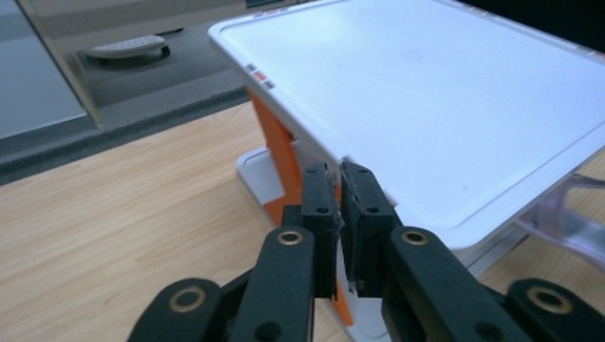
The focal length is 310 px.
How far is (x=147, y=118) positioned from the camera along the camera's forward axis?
4.495ft

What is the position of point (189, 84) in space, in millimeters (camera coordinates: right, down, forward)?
(-571, -438, 1571)

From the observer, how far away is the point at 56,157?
3.965ft

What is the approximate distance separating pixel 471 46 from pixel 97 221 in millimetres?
392

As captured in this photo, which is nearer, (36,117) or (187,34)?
(36,117)

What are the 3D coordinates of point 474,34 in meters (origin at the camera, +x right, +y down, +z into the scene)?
(0.148, -0.116, 0.261)

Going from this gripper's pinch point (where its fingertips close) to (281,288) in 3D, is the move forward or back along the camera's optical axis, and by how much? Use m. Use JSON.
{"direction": "back", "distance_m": 0.059}

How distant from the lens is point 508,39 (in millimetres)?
255

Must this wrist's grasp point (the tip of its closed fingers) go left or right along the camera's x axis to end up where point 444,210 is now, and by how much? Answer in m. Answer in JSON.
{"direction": "right", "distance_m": 0.051}

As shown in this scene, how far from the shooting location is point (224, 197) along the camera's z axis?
0.35m

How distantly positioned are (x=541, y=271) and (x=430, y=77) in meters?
0.23

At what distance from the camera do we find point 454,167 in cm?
15.2

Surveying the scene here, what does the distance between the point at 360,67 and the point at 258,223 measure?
18.9 centimetres

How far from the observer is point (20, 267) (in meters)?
0.29

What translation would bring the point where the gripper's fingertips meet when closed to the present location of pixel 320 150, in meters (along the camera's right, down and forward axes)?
(-0.001, -0.017, 0.050)

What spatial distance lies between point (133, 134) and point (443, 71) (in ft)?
4.44

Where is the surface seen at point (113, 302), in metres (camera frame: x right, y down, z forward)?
(-0.164, 0.116, 0.267)

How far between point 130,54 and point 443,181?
1833 millimetres

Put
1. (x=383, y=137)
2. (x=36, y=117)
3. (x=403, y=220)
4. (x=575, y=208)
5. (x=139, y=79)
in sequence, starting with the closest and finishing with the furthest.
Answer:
(x=403, y=220) → (x=383, y=137) → (x=575, y=208) → (x=36, y=117) → (x=139, y=79)

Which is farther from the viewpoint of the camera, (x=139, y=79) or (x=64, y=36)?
(x=139, y=79)

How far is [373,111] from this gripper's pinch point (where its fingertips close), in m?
0.09

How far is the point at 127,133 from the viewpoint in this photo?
130.3 cm

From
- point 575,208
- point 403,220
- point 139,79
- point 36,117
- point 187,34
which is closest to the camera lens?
point 403,220

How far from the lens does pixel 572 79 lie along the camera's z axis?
21.4 cm

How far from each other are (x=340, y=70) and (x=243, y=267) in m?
0.20

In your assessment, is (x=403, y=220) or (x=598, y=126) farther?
(x=598, y=126)

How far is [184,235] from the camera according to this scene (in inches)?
12.41
